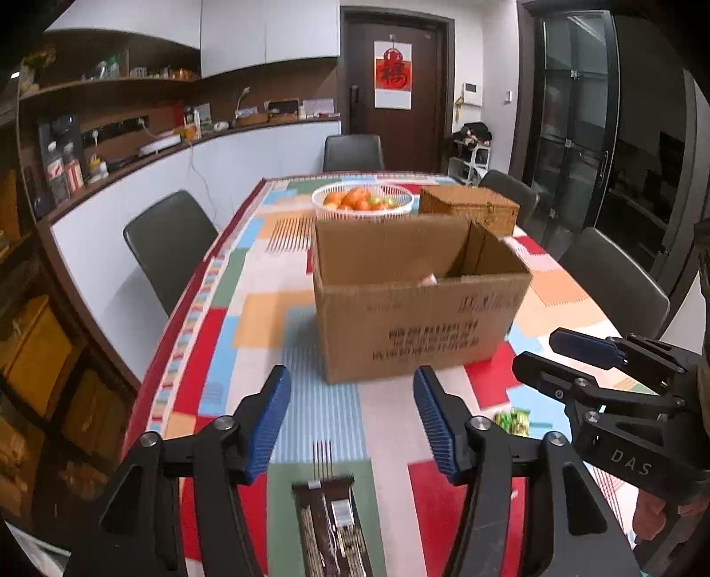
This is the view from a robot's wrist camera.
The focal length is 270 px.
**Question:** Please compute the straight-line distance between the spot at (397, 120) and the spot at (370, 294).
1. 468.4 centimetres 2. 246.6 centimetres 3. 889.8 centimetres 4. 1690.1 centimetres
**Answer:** 2

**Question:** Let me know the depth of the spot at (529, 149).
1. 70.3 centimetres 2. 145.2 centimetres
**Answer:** 2

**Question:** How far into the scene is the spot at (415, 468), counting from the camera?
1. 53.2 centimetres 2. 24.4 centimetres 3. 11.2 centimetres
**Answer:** 2

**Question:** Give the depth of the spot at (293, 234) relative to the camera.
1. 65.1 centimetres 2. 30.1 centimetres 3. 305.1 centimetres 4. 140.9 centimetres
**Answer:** 1

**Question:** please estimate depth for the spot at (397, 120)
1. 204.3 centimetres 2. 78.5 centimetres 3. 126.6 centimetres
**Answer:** 1

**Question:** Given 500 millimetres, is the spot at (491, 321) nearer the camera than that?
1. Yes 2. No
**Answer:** 1

